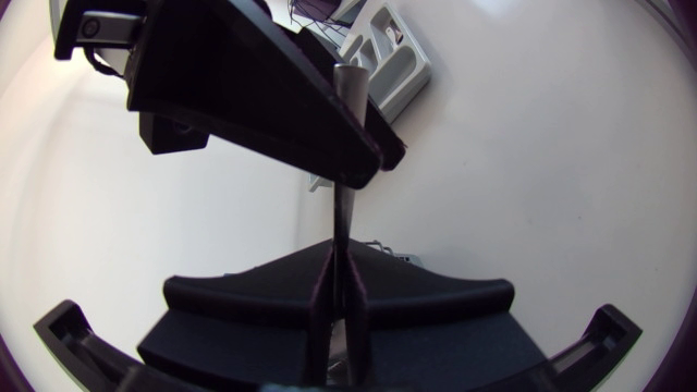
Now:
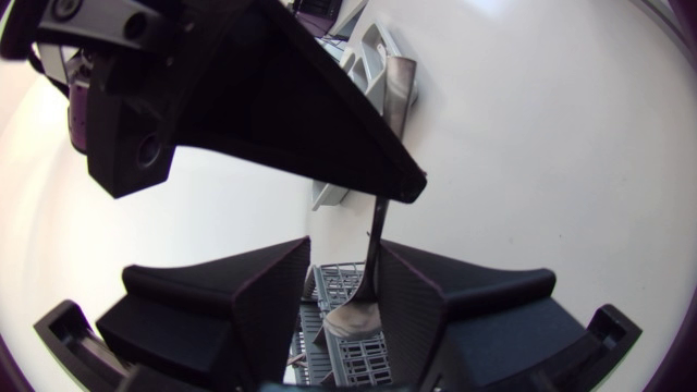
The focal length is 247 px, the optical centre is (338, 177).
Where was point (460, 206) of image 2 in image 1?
[471, 188]
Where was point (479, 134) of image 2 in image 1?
[493, 118]
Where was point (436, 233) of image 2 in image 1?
[444, 215]
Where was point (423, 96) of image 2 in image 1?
[435, 79]
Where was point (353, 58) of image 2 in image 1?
[360, 40]
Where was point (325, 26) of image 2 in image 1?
[327, 10]
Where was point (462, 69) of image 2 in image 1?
[477, 55]
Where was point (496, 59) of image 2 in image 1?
[512, 48]
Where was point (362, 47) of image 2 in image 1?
[370, 29]
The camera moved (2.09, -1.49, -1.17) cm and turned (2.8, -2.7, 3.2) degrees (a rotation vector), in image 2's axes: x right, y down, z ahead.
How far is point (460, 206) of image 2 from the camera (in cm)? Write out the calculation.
In image 1: (471, 188)
Lens distortion: too large to triangulate
Depth by eye ≈ 22.1 cm
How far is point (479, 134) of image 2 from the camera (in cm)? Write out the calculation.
In image 1: (493, 118)
Lens distortion: too large to triangulate
Depth by eye ≈ 21.0 cm
